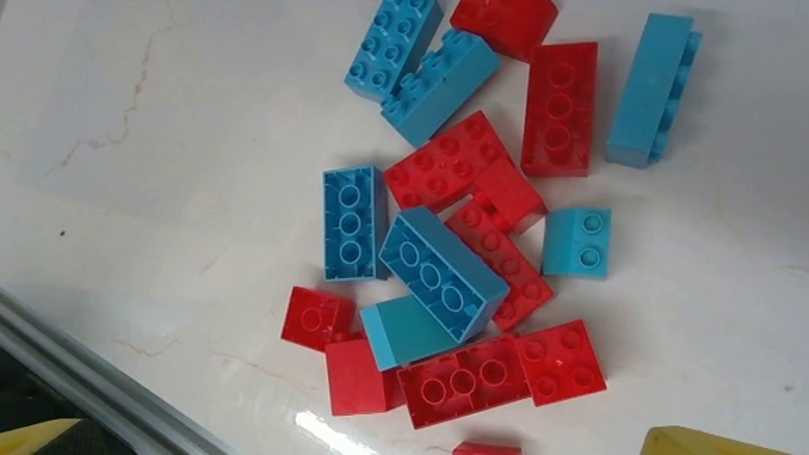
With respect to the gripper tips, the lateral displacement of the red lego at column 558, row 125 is 9.3 centimetres to the right.
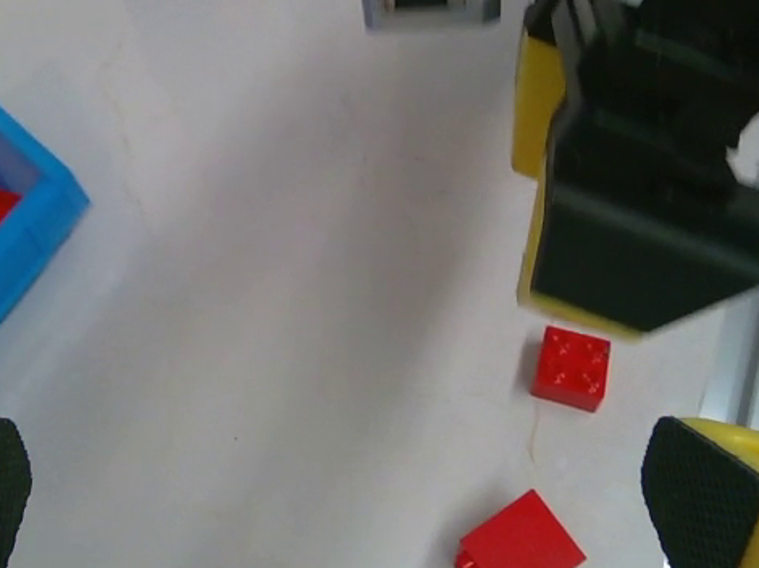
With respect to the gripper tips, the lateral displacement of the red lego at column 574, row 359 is 11.9 centimetres to the right.
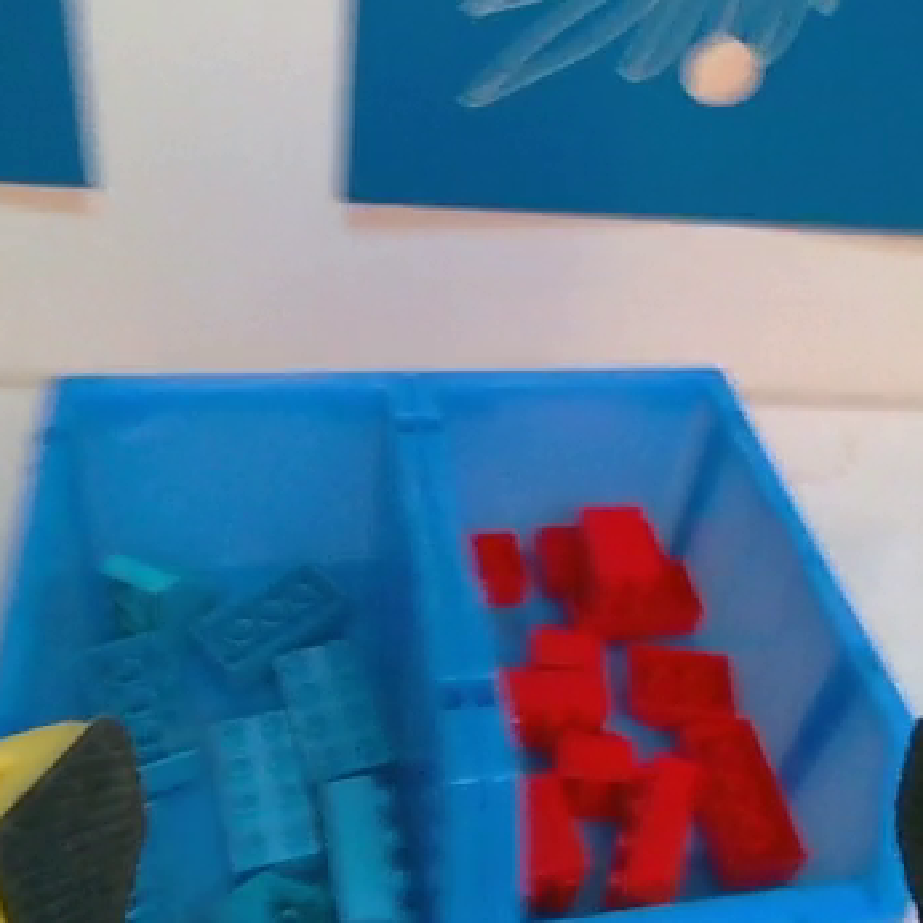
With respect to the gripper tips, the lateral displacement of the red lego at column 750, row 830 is 9.5 centimetres to the right.
